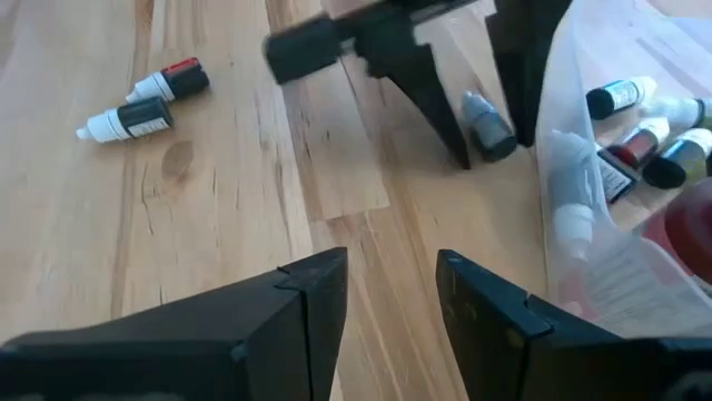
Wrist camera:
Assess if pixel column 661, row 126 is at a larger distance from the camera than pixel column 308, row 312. yes
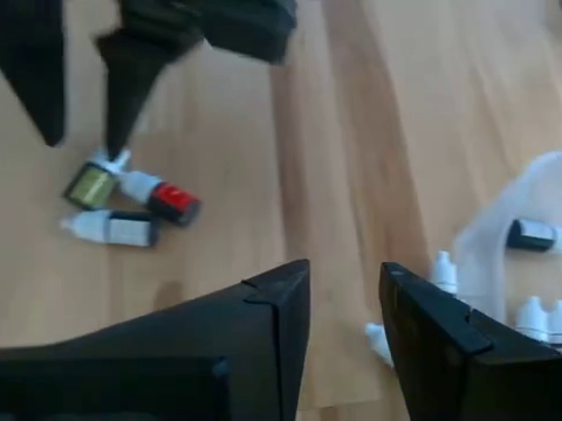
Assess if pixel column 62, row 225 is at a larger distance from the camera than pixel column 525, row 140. no
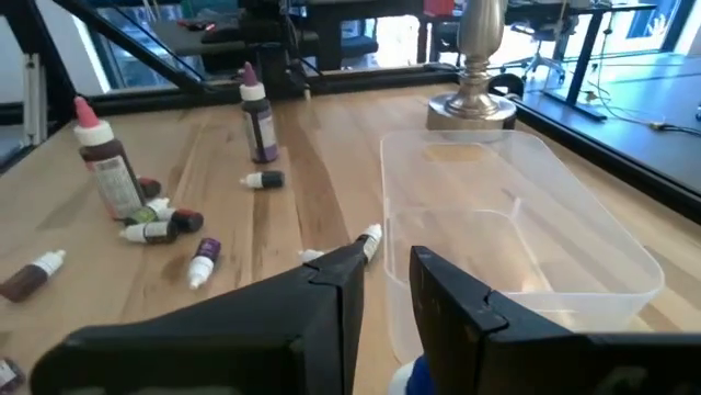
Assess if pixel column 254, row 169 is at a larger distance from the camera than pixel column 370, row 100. no
